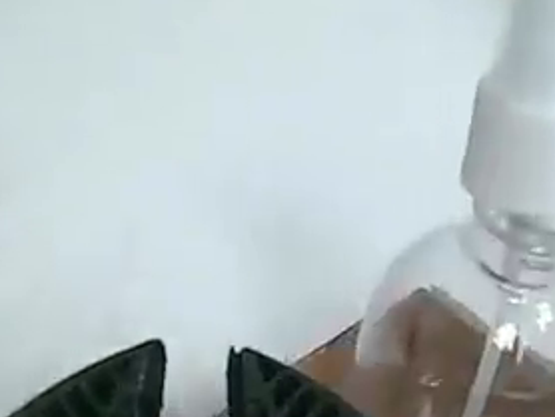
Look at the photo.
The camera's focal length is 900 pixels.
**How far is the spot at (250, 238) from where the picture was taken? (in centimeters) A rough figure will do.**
32

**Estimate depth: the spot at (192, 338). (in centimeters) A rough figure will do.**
28

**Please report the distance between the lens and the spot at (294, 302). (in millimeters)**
294

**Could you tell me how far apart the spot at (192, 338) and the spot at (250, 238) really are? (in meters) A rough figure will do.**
0.05

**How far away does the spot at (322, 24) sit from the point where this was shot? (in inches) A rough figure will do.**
17

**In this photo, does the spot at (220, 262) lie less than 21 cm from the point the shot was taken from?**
No

